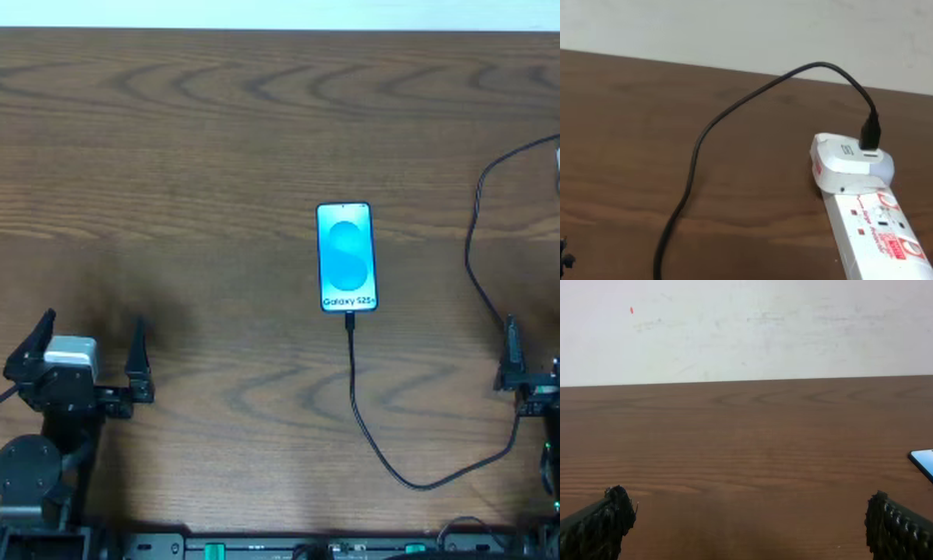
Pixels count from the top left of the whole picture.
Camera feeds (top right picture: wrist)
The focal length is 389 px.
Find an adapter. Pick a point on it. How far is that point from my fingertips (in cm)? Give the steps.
Where the fingertips would meet: at (744, 270), depth ≈ 9.5 cm
Adapter: at (852, 158), depth ≈ 32.9 cm
Forward = object depth - fingertip depth = 32.9 - 9.5 = 23.4 cm
Right of the fingertips ≈ 9.1 cm
Down from the fingertips ≈ -0.9 cm
Distance = sqrt(forward^2 + right^2 + down^2) = sqrt(23.4^2 + 9.1^2 + (-0.9)^2) = 25.1 cm
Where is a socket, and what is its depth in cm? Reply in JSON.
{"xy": [880, 249], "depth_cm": 28.4}
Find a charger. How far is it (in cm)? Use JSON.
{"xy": [689, 189], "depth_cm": 35.1}
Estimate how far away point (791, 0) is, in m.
0.552
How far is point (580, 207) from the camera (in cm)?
32.3
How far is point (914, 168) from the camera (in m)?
0.436
